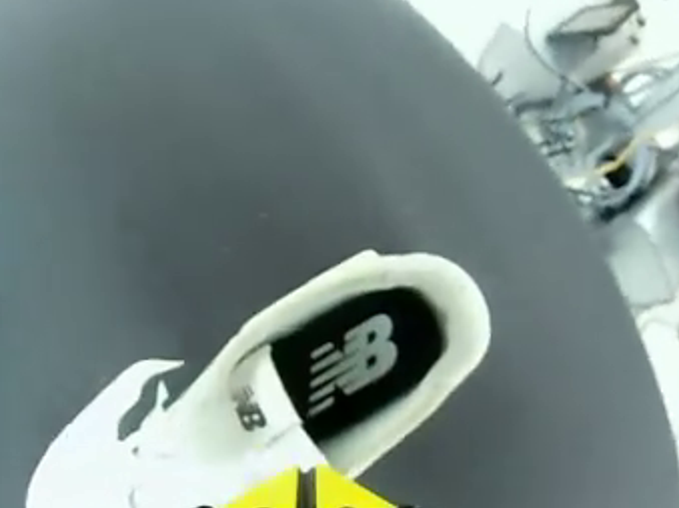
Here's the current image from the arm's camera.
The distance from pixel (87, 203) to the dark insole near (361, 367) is 210 mm.
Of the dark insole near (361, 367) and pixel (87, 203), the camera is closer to the dark insole near (361, 367).
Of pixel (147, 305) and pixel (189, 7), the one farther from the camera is pixel (189, 7).
